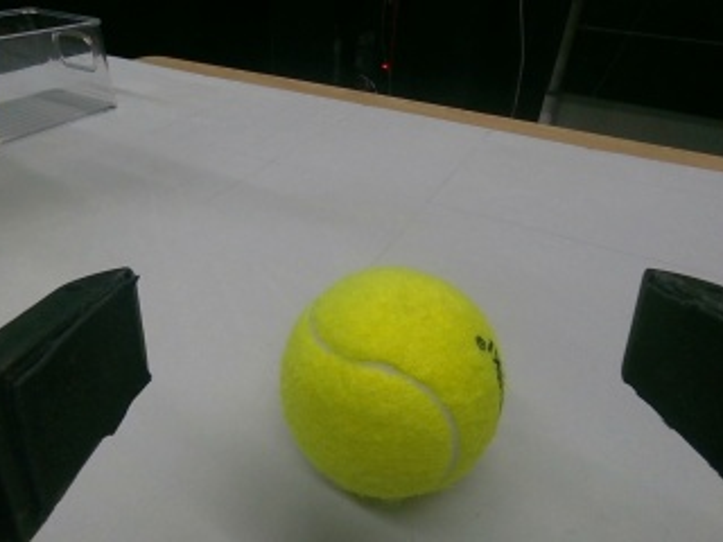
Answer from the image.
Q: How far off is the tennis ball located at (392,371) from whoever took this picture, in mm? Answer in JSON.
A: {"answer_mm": 117}
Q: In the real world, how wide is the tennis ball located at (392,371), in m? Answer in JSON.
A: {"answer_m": 0.059}
